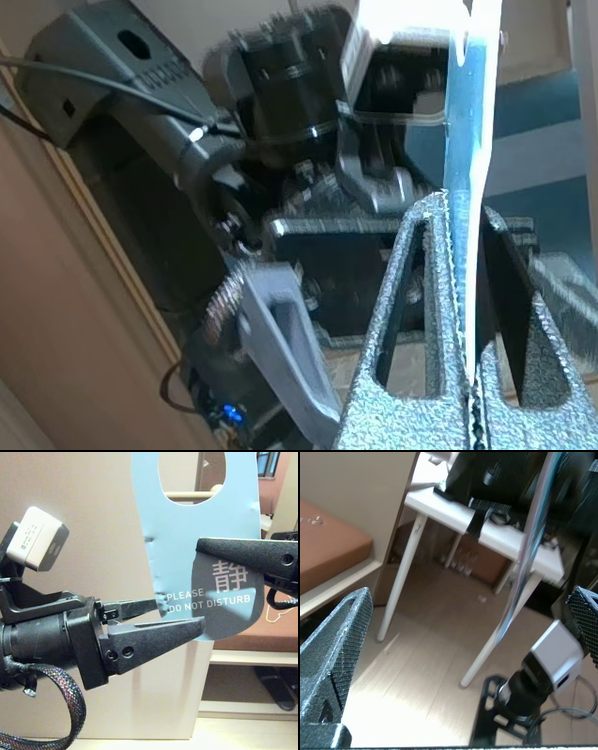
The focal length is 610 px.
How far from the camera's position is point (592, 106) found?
876mm

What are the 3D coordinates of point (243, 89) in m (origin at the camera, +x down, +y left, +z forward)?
(-0.063, 0.025, 0.292)

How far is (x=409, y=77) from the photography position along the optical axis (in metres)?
0.238

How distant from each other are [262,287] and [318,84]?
0.421ft

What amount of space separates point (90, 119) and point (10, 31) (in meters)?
0.572

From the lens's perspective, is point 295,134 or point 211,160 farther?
point 211,160

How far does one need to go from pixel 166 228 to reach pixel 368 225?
0.265 m

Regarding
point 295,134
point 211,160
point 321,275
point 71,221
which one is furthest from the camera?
point 71,221

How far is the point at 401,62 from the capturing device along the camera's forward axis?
0.231m

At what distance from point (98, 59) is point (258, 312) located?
27.4 cm

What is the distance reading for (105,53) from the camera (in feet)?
1.343

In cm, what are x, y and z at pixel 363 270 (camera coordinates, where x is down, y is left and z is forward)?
(1.7, -2.4, 21.9)

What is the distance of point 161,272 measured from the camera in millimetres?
463

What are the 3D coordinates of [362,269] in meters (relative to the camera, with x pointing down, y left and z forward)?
(0.016, -0.023, 0.219)

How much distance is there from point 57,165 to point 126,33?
603 mm

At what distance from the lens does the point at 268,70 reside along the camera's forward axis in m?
0.291

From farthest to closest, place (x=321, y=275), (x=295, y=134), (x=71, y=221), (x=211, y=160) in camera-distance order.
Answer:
(x=71, y=221) > (x=211, y=160) > (x=295, y=134) > (x=321, y=275)

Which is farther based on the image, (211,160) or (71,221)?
(71,221)

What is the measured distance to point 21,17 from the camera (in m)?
0.934

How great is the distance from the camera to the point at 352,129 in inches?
10.37

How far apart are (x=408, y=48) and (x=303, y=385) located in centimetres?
12.7

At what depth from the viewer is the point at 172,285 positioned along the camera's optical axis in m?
0.466
